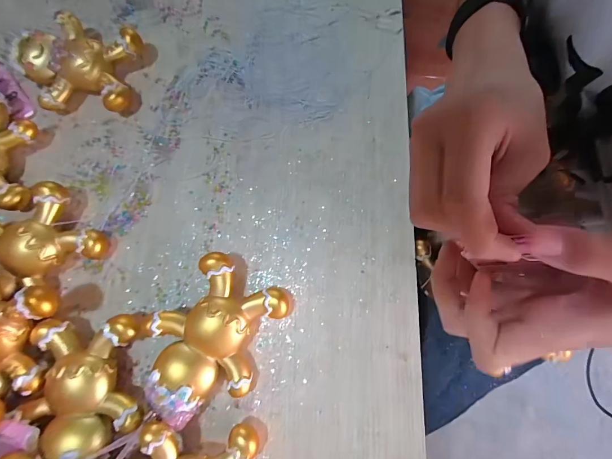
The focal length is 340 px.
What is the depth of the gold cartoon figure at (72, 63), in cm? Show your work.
Endpoints: (11, 55), (149, 55)
Physical size ≈ 12.0 cm
Size in pixels = 149 − 11 = 138 px
Depth = focal length × physical size ÷ size in pixels = 340 × 12.0 ÷ 138 = 29.6 cm
